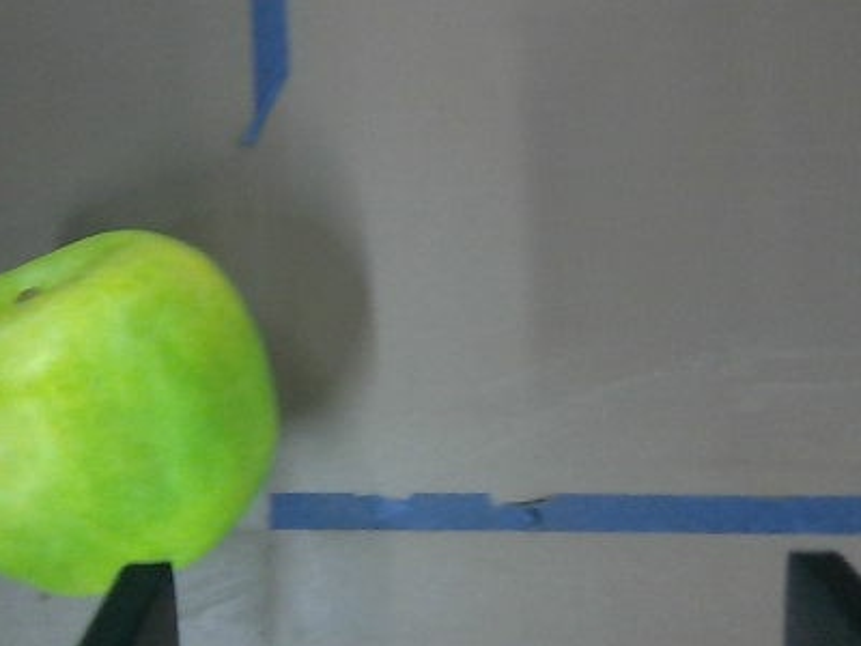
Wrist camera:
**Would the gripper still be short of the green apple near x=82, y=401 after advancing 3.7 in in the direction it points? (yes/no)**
no

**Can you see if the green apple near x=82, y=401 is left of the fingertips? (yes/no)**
yes

